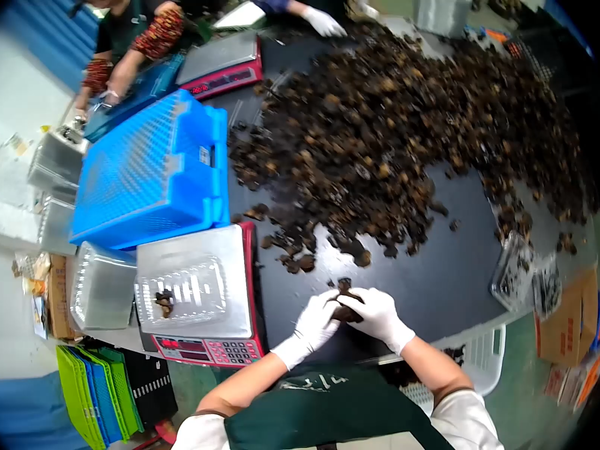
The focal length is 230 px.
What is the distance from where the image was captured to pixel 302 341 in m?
0.396

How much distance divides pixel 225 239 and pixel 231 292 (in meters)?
0.103

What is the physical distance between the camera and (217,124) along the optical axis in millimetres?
595

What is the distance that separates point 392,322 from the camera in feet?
1.236

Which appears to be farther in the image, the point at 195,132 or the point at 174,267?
the point at 195,132

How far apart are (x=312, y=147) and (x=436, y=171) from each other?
311 millimetres

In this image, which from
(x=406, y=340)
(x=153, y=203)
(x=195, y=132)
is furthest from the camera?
(x=195, y=132)

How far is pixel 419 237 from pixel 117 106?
108.9 centimetres

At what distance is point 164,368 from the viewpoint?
44.04 inches

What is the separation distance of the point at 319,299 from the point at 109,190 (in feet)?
1.963

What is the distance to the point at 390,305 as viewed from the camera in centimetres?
39.4

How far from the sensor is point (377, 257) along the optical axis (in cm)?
47.5

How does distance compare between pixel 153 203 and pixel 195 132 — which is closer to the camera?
pixel 153 203

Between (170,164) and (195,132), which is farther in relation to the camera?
(195,132)

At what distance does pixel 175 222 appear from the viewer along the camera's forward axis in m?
0.507

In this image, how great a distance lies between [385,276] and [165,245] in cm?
48.6

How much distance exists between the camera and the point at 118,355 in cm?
83.0

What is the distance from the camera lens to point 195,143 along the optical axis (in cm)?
53.6

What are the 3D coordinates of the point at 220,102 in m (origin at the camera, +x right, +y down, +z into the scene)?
(-0.259, -0.411, 0.661)

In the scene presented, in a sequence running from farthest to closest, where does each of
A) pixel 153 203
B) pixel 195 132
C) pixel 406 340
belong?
1. pixel 195 132
2. pixel 153 203
3. pixel 406 340

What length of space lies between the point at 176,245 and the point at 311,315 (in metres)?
0.316

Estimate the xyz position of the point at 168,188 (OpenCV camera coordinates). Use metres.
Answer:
(-0.271, -0.077, 0.419)

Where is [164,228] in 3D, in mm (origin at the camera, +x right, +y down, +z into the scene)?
(-343, 7, 514)
